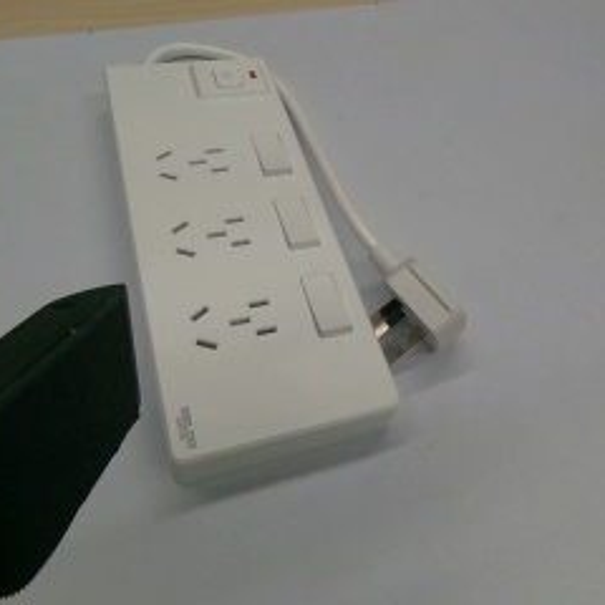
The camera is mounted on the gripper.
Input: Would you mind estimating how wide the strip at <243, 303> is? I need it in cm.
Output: 8.2 cm
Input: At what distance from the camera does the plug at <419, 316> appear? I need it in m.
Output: 0.220 m
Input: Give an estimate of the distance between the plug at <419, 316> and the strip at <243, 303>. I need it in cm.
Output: 7.0 cm
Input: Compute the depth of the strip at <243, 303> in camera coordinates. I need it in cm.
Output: 21.7 cm
